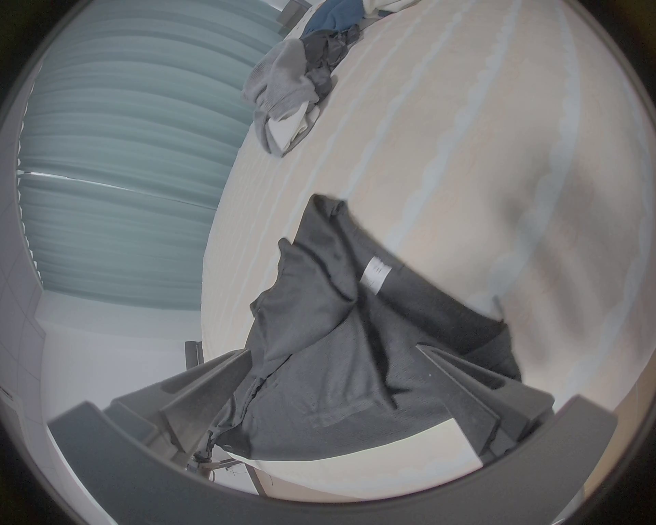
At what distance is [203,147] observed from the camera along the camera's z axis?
1.02m

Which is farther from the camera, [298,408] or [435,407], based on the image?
[298,408]

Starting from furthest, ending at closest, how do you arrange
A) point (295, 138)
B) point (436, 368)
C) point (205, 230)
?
point (205, 230) > point (295, 138) > point (436, 368)

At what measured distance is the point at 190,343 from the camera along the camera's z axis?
1855mm

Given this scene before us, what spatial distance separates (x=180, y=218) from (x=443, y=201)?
187.3cm

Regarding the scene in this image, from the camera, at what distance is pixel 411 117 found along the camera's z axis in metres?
0.12

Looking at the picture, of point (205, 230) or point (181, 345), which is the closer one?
point (205, 230)

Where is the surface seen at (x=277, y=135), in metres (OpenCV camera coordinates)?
(-0.090, -0.229, 0.271)

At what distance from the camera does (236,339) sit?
0.38 meters

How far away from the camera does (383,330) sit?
0.11 meters

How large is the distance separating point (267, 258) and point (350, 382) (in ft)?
0.76

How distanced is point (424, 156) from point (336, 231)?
0.322 ft

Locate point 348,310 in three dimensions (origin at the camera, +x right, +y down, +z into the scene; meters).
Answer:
(0.016, 0.036, 0.134)

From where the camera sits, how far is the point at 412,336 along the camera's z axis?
0.10m

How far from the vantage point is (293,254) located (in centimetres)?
19.7

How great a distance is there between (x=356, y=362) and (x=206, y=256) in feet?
4.58

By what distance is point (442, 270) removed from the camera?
0.331 ft

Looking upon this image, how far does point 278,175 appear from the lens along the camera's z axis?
31.8 centimetres

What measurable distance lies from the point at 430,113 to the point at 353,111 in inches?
4.35

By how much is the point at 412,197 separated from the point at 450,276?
6.4 cm

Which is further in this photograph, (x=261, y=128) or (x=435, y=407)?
(x=261, y=128)

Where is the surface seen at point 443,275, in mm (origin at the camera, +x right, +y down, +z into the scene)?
(73, 8, 100)

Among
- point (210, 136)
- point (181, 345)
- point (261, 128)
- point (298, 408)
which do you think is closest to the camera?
point (298, 408)
